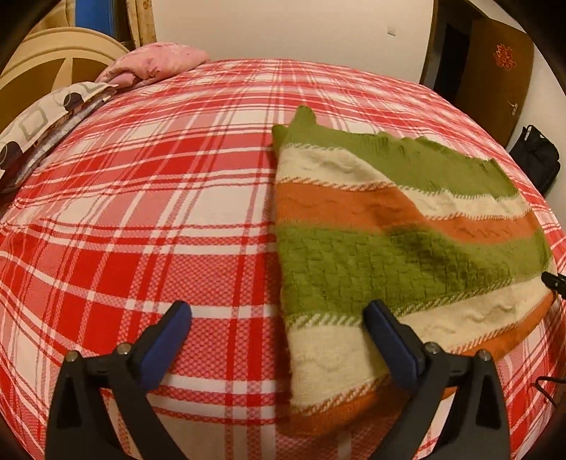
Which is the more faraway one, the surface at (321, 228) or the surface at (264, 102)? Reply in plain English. The surface at (264, 102) is further.
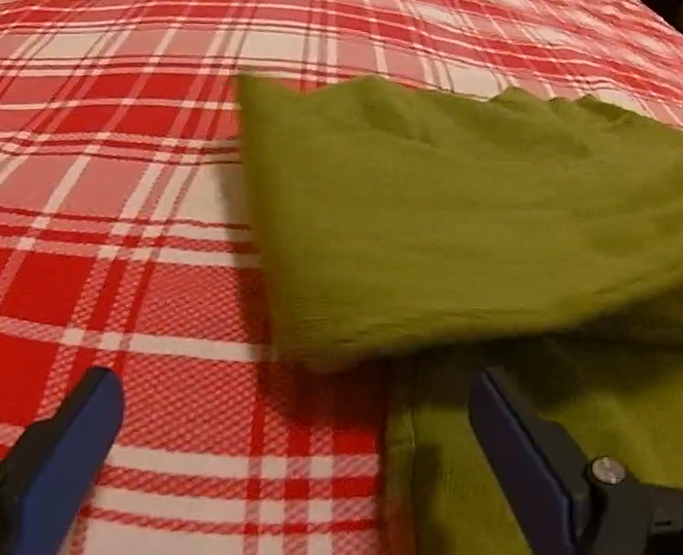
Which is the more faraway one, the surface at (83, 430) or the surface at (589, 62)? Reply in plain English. The surface at (589, 62) is further.
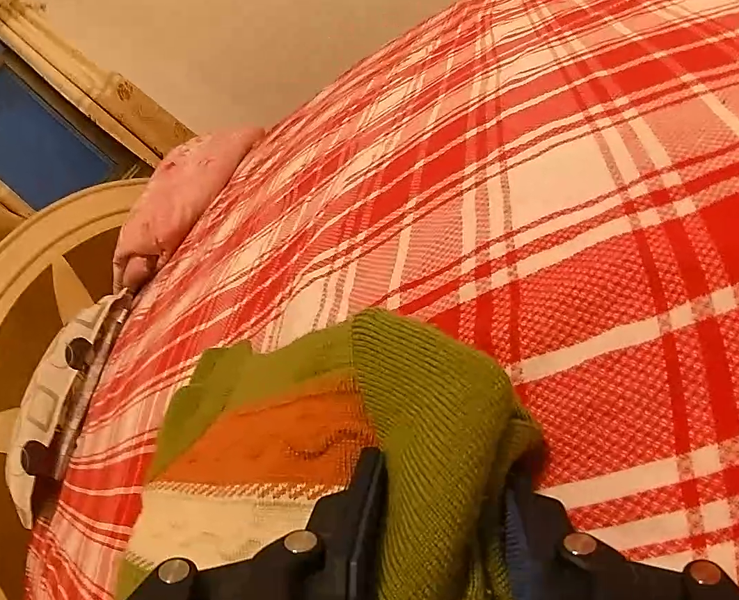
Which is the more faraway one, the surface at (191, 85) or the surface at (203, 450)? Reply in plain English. The surface at (191, 85) is further.
